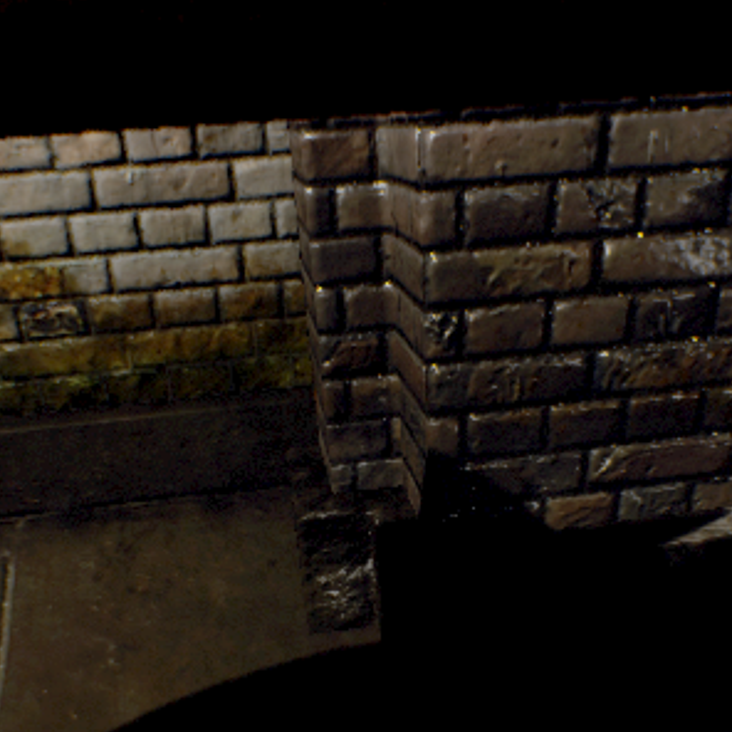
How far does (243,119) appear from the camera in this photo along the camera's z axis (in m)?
0.67

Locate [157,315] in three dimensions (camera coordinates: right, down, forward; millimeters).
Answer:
(-507, -101, 1992)

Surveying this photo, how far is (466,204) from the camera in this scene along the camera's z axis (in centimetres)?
133

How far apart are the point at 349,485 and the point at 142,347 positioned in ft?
2.16

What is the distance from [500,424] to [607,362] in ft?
0.71

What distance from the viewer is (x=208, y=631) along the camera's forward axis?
170 centimetres

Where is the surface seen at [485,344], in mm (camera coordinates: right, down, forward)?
(209, -22, 1392)

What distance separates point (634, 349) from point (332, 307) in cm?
59

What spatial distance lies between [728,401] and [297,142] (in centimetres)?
95

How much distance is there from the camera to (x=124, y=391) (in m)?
2.03

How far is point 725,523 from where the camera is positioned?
4.88 ft

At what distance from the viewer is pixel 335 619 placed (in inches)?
66.5

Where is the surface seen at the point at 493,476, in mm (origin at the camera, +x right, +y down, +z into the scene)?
(239, 217, 1459)

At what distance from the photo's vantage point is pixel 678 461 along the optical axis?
1.51 m

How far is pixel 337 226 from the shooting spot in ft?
5.22

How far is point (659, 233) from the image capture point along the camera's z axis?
1.39 meters

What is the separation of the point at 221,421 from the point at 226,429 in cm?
2

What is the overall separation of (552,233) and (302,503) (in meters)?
0.76
